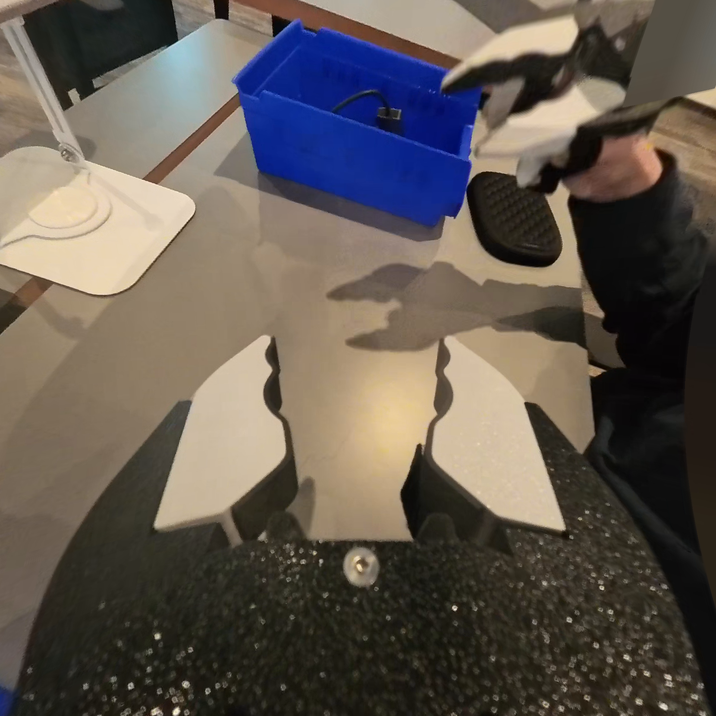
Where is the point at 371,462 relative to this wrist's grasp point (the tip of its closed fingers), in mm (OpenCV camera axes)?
(12, 105, 131)

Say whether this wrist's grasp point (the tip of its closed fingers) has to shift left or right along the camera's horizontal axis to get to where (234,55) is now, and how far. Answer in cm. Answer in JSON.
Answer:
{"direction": "left", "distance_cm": 22.9}

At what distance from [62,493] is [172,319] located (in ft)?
0.541

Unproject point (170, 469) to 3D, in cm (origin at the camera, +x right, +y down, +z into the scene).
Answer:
(-4.3, 2.6, 6.9)

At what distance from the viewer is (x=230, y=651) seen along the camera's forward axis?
0.135 ft

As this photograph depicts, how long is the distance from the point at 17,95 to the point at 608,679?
2484 millimetres

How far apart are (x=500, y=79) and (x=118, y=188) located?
0.416 meters

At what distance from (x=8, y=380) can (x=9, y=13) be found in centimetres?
28.1

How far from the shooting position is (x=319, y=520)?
0.247 metres

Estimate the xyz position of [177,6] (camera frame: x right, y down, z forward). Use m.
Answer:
(-1.246, -2.428, 2.075)

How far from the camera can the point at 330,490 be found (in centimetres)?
25.9

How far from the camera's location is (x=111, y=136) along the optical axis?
0.405 meters

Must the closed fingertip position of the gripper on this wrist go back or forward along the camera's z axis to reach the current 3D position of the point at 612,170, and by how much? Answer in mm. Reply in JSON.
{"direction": "forward", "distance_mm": 95}

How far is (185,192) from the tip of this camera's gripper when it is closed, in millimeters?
383

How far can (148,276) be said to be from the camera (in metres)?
0.320

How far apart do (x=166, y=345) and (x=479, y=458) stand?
0.308 meters

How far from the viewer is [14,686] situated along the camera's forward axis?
0.181 m

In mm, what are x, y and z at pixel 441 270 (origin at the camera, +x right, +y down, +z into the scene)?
(111, -116, 399)

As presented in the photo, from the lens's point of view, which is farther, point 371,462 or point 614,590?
point 371,462

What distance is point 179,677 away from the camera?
39 mm

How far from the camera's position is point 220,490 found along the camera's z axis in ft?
0.214

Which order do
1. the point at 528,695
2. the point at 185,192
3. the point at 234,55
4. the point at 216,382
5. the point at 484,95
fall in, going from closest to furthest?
the point at 528,695
the point at 216,382
the point at 185,192
the point at 234,55
the point at 484,95

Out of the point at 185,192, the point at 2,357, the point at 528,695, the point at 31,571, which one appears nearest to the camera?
the point at 528,695

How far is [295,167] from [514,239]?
317 millimetres

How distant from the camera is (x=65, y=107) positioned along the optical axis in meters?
0.859

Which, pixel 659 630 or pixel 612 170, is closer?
pixel 659 630

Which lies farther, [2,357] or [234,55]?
[234,55]
